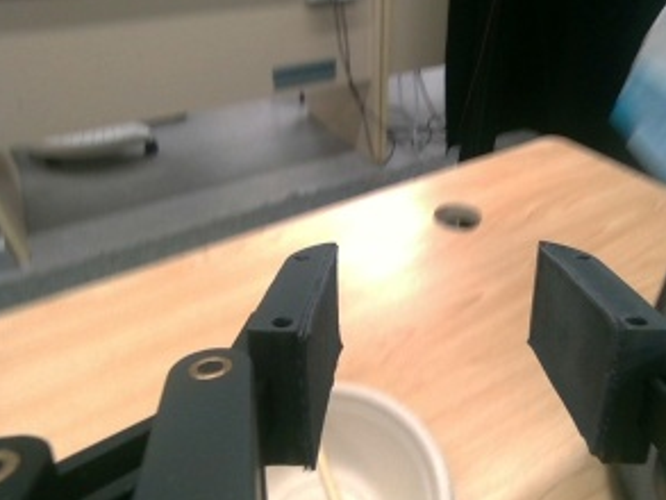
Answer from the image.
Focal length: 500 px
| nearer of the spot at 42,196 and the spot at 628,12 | the spot at 628,12 |
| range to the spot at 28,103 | 130cm |
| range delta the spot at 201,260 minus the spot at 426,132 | -162cm |
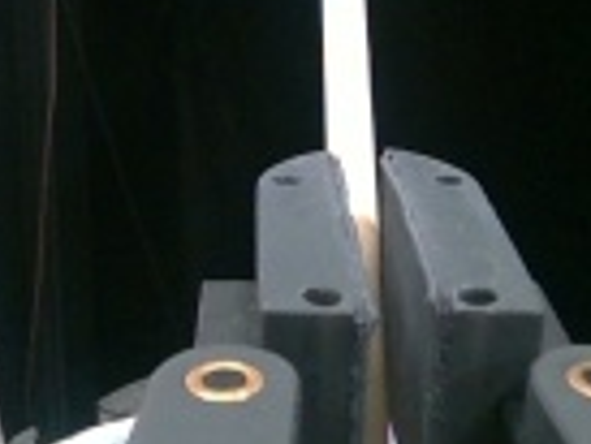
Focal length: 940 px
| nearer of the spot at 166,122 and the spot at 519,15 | the spot at 519,15 |
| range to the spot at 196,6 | 151cm |
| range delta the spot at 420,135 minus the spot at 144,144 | -32cm |
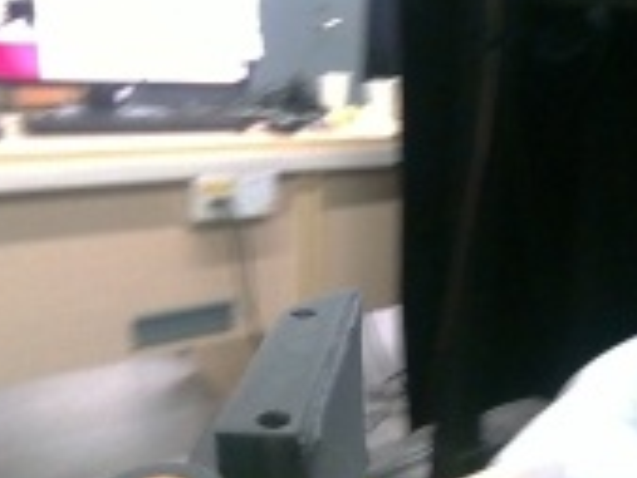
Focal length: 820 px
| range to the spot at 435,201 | 160cm |
